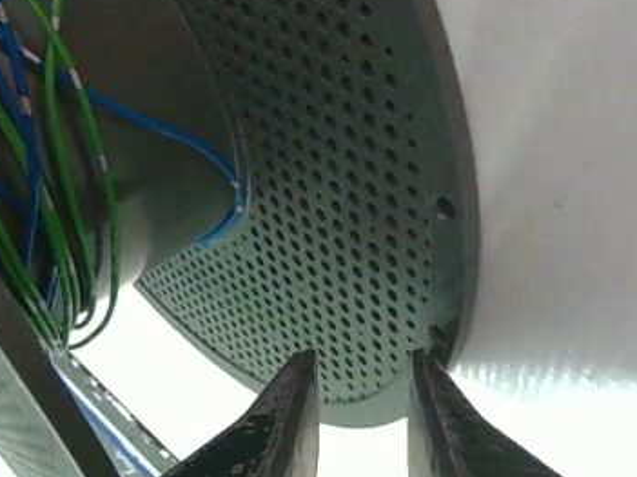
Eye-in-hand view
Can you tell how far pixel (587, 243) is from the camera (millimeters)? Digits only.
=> 105
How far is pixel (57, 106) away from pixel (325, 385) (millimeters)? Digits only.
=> 91
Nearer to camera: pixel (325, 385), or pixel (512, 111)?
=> pixel (512, 111)
